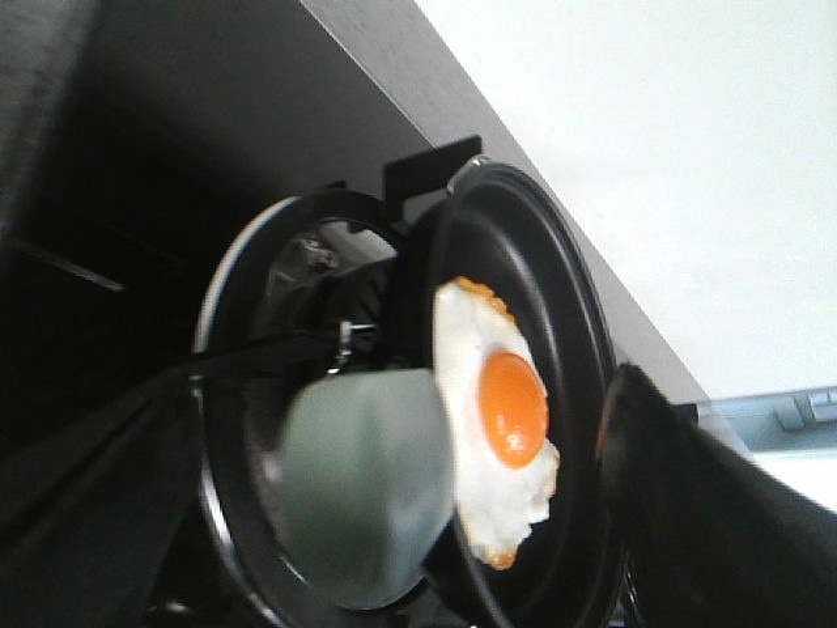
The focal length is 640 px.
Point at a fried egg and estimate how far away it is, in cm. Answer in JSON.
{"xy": [489, 385], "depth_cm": 22.2}
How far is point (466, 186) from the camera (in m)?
0.22
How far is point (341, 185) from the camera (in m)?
0.30
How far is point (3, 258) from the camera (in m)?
0.17
